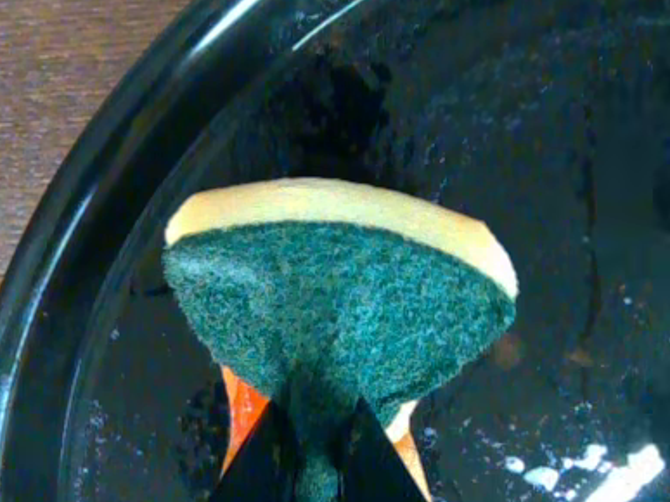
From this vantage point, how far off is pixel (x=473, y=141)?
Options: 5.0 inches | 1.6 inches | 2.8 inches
5.0 inches
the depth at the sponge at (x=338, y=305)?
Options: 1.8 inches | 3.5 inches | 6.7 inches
3.5 inches
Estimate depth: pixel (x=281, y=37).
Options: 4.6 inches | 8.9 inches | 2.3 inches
4.6 inches
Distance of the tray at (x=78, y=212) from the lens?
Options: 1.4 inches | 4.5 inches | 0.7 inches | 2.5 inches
4.5 inches
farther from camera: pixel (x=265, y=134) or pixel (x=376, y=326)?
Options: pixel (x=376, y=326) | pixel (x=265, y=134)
pixel (x=265, y=134)
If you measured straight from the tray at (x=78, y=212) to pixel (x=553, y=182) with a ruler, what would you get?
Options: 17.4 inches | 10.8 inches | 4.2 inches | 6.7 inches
4.2 inches
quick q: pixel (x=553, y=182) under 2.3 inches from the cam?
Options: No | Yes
No
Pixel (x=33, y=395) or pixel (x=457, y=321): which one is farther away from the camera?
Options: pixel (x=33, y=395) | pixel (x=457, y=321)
pixel (x=33, y=395)
